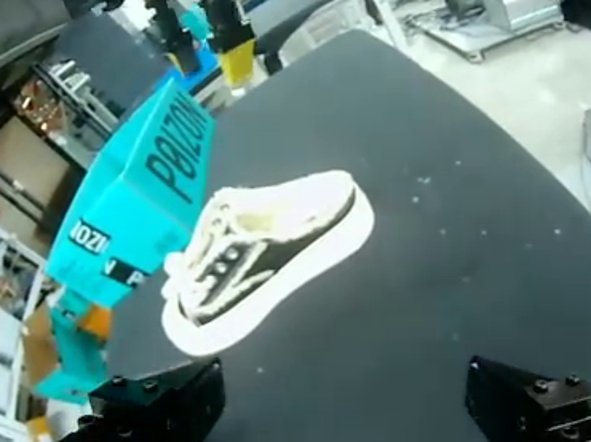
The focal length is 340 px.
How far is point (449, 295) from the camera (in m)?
0.25
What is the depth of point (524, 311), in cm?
21.9
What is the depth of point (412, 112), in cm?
39.4
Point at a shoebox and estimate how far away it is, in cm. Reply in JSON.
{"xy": [136, 205], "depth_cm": 39.9}
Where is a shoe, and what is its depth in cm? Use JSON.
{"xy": [261, 241], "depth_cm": 26.8}
